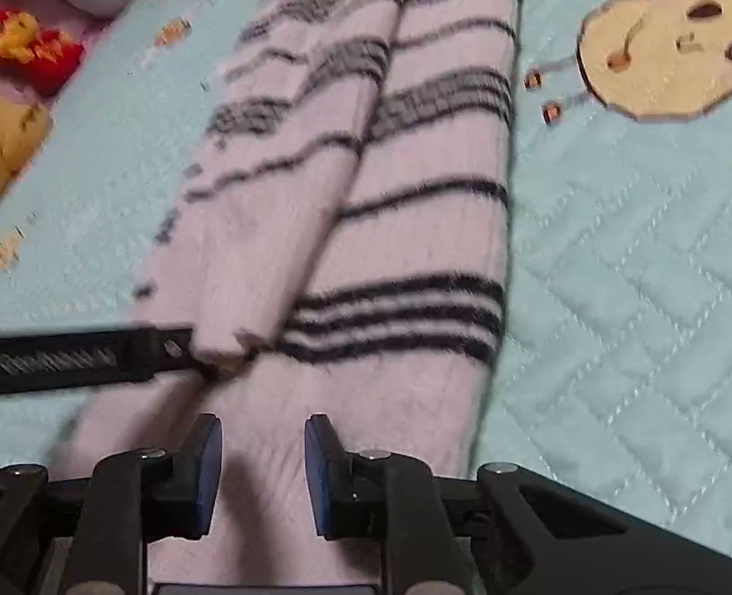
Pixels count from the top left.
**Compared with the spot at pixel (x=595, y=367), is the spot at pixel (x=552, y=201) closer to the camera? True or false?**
False.

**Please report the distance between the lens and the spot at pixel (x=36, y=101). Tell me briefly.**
117.9 centimeters from the camera.

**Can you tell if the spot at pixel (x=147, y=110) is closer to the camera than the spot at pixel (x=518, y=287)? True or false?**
False.

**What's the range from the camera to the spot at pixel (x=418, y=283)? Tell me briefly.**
Roughly 16.7 centimeters.

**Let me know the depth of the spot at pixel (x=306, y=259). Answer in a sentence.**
Its depth is about 19.6 centimeters.

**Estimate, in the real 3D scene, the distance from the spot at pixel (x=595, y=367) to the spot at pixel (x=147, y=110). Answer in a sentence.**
I'd say 52.6 centimeters.

